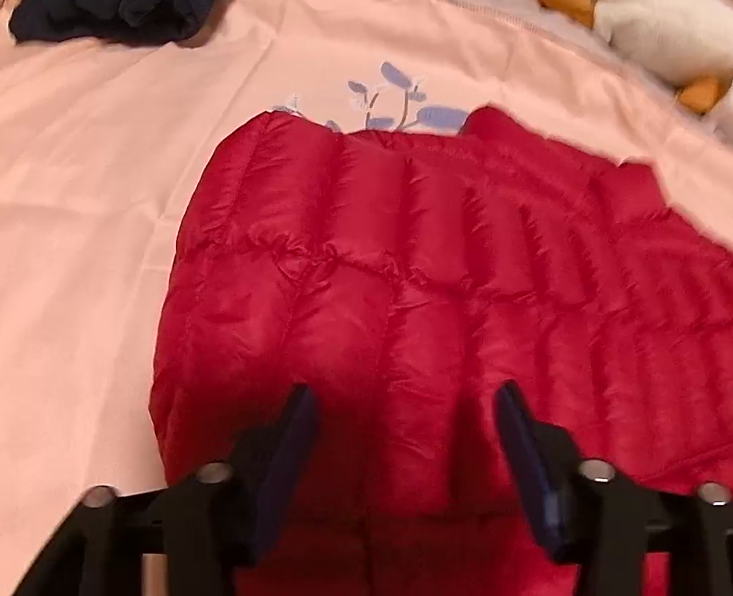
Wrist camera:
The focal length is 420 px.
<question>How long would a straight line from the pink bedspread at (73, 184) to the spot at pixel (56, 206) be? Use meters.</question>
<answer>0.019 m</answer>
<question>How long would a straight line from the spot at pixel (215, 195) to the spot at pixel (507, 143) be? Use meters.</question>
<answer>0.197 m</answer>
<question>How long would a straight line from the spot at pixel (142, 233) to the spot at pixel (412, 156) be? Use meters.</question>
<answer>0.152 m</answer>
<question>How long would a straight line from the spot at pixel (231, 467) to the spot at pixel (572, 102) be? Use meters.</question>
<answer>0.468 m</answer>
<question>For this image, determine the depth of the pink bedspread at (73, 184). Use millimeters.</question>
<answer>203 mm</answer>
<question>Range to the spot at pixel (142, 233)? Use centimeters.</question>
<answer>19.6 cm</answer>
